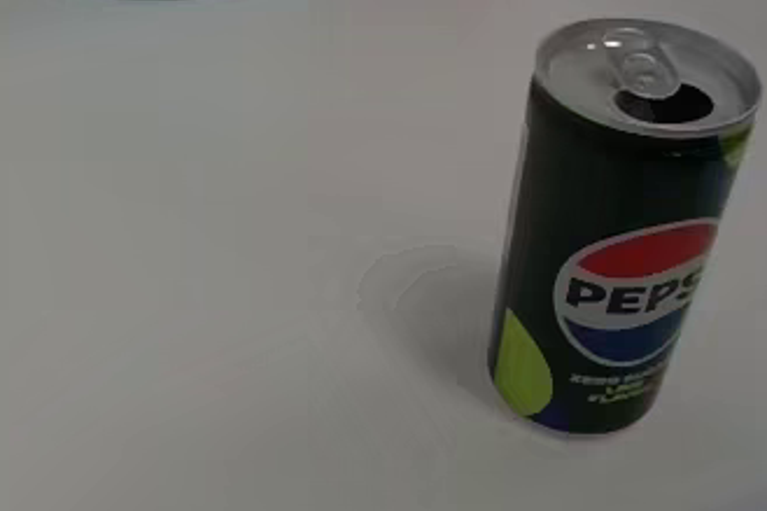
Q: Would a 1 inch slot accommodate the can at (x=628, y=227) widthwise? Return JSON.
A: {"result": false}
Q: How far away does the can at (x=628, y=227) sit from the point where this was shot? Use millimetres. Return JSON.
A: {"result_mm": 210}
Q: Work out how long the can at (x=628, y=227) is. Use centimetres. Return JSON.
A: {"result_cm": 11.3}
